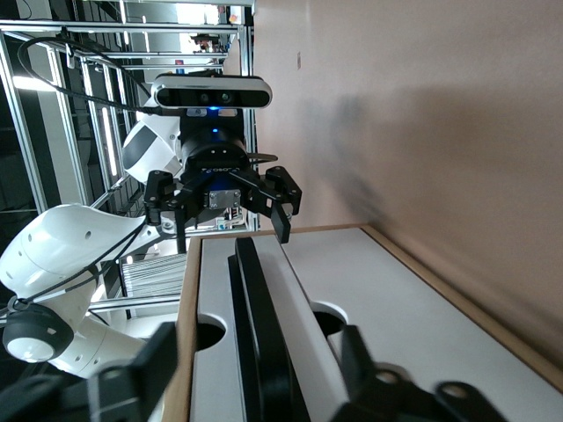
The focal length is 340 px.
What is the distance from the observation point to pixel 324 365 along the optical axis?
0.176 meters

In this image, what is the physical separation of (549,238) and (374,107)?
0.229 m

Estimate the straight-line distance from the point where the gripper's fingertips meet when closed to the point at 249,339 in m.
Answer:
0.030

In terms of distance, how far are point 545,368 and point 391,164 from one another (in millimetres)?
207

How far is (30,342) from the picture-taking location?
49.7 centimetres

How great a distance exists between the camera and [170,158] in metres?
0.440

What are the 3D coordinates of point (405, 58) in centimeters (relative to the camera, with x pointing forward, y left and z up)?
(29.4, -10.5, 13.4)

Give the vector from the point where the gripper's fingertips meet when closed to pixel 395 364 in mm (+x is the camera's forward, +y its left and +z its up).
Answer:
(13, -69, -20)

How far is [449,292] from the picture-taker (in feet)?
0.794

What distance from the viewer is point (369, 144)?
376 mm

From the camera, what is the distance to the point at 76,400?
104 mm

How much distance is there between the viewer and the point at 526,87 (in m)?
0.180

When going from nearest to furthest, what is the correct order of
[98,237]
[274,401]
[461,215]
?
1. [274,401]
2. [461,215]
3. [98,237]

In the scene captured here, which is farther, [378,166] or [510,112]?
[378,166]

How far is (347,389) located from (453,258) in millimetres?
155

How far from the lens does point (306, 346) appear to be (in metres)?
0.189

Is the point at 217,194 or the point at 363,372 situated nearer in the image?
the point at 363,372

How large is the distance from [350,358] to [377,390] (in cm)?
2.7

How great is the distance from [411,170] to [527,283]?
0.446ft

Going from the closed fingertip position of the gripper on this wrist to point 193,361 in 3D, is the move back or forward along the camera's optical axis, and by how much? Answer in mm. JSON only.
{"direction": "forward", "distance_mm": 22}

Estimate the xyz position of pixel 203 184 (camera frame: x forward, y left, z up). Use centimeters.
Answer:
(32.1, 7.5, 2.7)

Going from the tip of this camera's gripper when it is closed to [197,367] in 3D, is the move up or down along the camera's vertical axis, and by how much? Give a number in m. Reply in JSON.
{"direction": "down", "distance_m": 0.022}

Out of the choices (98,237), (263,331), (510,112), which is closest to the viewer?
(263,331)

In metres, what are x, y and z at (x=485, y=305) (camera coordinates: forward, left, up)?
(0.221, -0.132, -0.061)

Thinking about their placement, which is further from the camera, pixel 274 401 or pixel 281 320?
pixel 281 320

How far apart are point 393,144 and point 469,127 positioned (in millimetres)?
103

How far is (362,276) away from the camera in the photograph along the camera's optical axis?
0.879ft
